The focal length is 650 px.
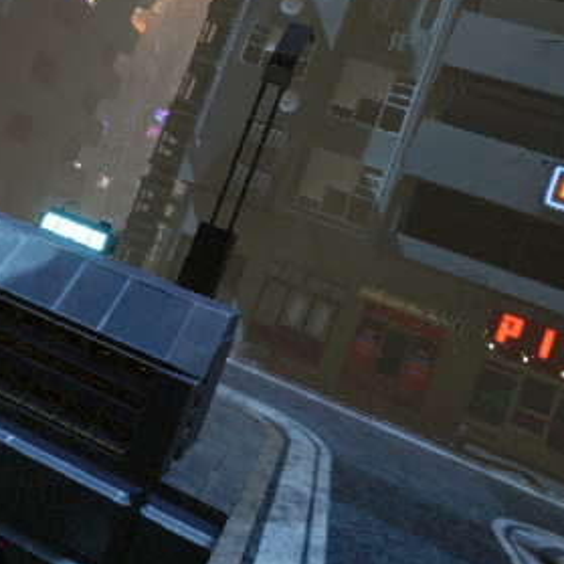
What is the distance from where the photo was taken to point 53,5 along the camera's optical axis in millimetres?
26525

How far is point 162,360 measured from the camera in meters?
8.04

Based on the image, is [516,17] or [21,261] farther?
[516,17]

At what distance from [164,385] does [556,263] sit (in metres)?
12.1

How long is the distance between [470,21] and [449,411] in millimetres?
10653

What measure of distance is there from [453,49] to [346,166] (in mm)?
4784

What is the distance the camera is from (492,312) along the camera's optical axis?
19569 mm

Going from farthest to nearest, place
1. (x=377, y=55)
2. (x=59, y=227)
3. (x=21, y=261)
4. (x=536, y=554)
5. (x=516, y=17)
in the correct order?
(x=377, y=55), (x=516, y=17), (x=536, y=554), (x=59, y=227), (x=21, y=261)

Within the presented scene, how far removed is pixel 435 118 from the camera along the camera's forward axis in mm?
19514

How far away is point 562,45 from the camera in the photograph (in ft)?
53.8

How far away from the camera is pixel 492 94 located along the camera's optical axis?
1689cm

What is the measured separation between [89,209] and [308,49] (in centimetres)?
3401

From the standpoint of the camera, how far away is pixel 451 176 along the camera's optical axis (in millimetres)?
16653

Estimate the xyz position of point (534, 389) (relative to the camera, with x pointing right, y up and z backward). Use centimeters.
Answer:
(684, -275, -1989)

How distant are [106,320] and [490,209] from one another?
11681 mm

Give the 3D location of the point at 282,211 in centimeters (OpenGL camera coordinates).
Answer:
(-10, 224, -1964)

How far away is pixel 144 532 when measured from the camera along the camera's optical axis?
297 inches

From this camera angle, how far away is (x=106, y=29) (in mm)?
32112

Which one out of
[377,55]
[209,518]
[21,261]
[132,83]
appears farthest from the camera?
[132,83]

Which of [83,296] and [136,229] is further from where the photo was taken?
[136,229]

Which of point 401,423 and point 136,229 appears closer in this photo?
point 401,423

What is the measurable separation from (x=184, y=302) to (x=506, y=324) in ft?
42.8

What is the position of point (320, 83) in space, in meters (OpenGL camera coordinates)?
(1.07, 5.89, -18.66)
